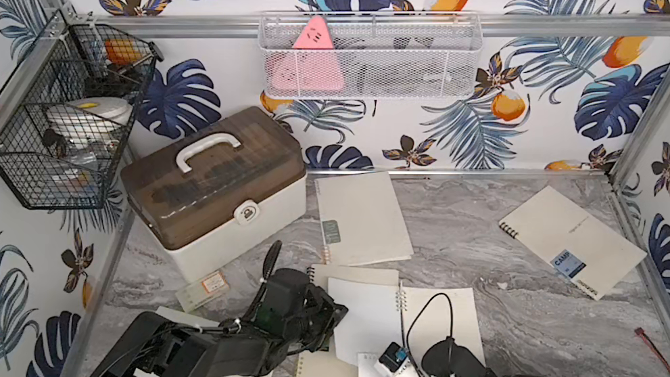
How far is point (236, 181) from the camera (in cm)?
93.9
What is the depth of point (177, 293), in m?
1.015
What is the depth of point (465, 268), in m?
1.075
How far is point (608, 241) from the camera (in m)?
1.114
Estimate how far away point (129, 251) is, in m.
1.099
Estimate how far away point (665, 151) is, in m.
1.097
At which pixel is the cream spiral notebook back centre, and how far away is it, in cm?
(360, 221), 114.1 cm
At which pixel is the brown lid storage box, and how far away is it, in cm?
(210, 193), 91.9 cm
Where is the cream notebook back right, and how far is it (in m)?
(581, 247), 1.105 m
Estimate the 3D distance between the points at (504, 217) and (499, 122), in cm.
21.8
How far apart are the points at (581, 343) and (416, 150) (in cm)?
56.6
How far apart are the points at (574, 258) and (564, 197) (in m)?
0.182
